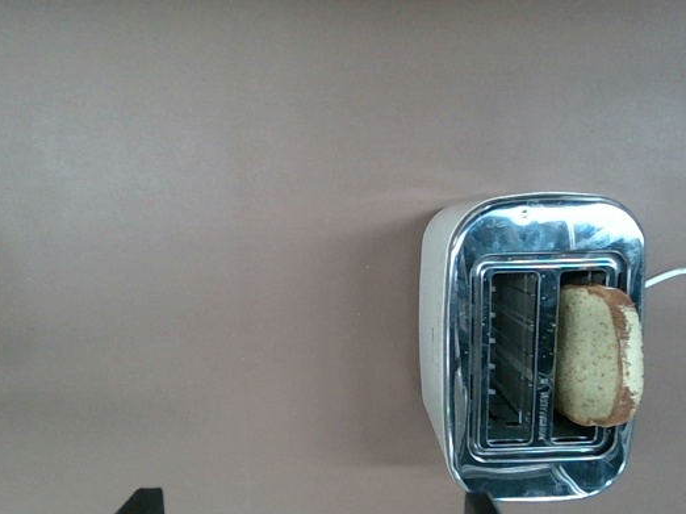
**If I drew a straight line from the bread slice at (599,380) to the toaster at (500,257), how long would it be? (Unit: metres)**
Somewhere around 0.115 metres.

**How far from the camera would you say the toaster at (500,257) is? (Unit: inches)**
Approximately 14.8 inches.

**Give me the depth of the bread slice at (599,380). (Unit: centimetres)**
It's roughly 36.6 centimetres from the lens.

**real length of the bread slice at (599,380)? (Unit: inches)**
4.0 inches or so.

